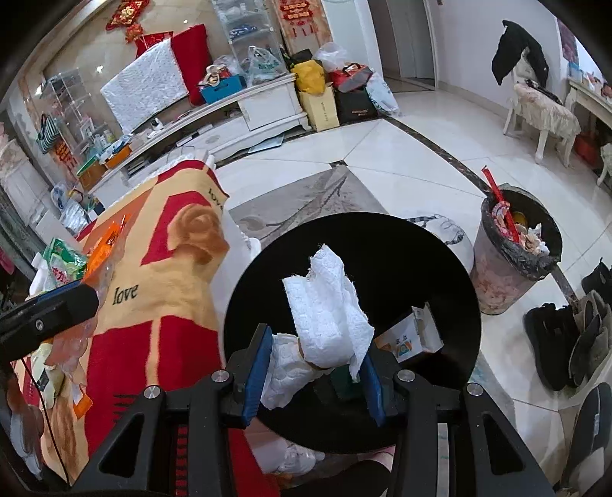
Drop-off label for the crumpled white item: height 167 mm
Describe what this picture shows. A gripper with blue-tipped jaws holds a crumpled white item over a round black container in a cluttered living room, with a red and tan patterned cover on the left and a small trash bin and dark shoes on the right.
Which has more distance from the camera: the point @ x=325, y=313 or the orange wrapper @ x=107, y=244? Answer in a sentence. Of the orange wrapper @ x=107, y=244 and the point @ x=325, y=313, the more remote from the camera is the orange wrapper.
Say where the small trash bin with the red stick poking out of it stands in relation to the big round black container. The small trash bin stands on the floor next to the big round black container, on its right.
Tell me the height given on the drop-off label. 167 mm
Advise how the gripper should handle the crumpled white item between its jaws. Hold it with a light but steady squeeze, since it looks soft, and lower it gently before opening the jaws.
